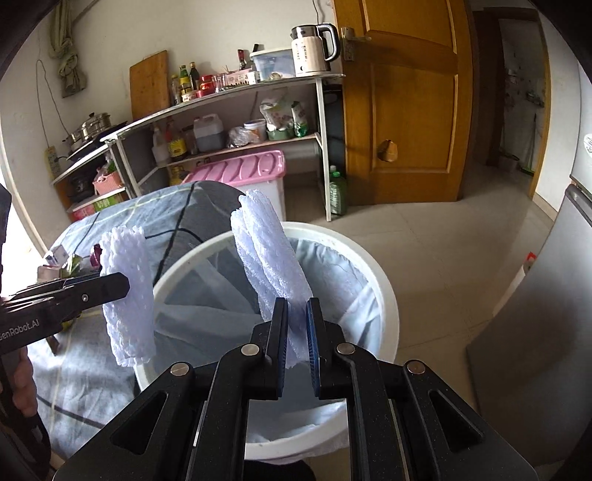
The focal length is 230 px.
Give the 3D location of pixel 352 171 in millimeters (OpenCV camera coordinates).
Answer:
(309, -409, 1135)

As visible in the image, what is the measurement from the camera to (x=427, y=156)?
3.410 ft

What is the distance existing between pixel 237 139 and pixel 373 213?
2.823ft

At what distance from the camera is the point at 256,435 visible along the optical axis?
122 millimetres

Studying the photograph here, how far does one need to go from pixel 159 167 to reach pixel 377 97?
129.2 centimetres

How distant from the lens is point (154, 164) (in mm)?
1164

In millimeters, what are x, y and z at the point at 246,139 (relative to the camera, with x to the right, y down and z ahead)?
(-259, -590, 1107)

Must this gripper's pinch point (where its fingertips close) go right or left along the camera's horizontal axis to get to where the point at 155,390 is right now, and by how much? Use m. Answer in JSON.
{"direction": "left", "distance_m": 0.046}

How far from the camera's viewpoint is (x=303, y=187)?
1466mm

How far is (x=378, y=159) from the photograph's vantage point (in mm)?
1076

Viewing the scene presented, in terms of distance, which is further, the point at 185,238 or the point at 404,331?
the point at 404,331

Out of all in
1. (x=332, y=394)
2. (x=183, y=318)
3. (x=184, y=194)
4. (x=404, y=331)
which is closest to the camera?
(x=332, y=394)

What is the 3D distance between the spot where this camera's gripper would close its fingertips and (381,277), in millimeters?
94

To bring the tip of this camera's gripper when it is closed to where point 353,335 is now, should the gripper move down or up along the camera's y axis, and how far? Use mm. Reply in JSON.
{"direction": "down", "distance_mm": 57}

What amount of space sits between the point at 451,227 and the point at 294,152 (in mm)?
1025

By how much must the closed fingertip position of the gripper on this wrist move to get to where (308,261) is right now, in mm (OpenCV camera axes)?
(16, -22, 146)

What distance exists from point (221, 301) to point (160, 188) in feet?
4.39

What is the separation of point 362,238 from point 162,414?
1.09 meters

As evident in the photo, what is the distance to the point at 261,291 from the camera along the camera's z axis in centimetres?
13.4

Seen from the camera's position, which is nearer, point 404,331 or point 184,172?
point 404,331

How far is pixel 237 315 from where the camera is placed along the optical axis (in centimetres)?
30.3

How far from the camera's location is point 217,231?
16.83 inches

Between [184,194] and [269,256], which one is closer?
[269,256]

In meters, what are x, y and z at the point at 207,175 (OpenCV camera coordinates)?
(-0.440, -0.374, 1.055)

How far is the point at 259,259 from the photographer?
0.14 m

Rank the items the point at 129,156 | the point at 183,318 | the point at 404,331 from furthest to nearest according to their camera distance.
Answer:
the point at 129,156, the point at 404,331, the point at 183,318

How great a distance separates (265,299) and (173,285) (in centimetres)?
15.6
